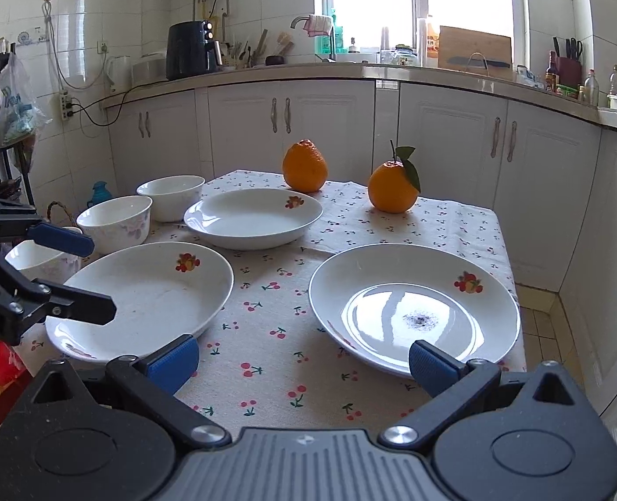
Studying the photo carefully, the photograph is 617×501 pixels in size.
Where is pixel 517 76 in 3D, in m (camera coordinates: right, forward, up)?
(0.945, 1.107, 0.802)

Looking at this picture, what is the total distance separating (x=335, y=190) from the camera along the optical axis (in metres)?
0.60

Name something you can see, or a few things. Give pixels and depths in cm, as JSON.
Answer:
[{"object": "dark stain", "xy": [421, 320], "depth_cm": 26.8}]

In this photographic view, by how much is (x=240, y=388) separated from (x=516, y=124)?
1.13 metres

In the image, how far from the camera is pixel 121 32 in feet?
4.90

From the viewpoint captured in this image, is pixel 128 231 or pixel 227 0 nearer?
pixel 128 231

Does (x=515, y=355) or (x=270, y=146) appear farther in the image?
(x=270, y=146)

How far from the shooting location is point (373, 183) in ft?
1.64

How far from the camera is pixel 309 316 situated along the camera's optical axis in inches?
11.19

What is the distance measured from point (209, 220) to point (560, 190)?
1129 millimetres

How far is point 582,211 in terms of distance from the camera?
865 mm

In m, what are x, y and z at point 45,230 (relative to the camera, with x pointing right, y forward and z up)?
(-0.207, 0.196, 0.018)

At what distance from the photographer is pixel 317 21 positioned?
1.26 m

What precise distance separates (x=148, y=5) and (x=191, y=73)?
966 millimetres

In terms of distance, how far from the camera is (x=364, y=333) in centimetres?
25.5

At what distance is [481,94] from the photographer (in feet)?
2.92

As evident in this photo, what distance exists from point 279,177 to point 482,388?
2.113 ft

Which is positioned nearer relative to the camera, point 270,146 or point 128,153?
point 270,146
